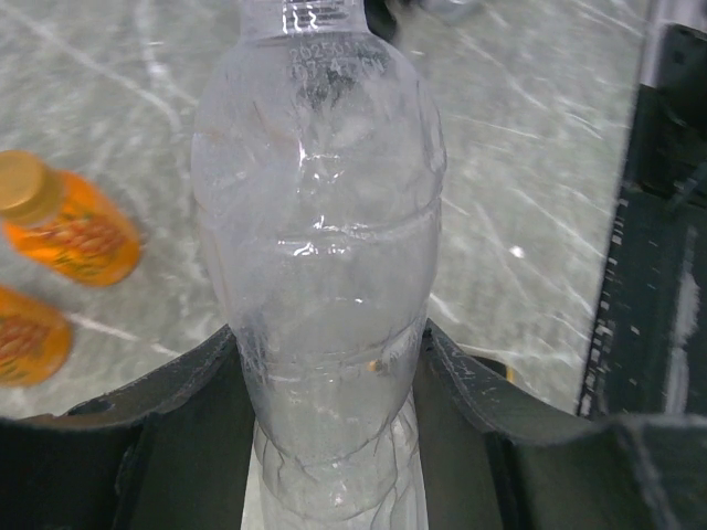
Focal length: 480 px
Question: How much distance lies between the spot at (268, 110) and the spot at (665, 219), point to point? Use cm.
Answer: 42.7cm

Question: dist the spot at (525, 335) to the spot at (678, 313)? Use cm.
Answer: 13.1cm

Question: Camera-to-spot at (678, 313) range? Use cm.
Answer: 38.1cm

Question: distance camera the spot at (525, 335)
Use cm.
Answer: 37.4cm

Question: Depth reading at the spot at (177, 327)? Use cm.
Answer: 36.5cm

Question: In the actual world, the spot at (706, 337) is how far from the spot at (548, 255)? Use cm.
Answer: 13.9cm

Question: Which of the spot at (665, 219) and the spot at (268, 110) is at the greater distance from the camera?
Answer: The spot at (665, 219)

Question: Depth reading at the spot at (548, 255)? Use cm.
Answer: 39.7cm

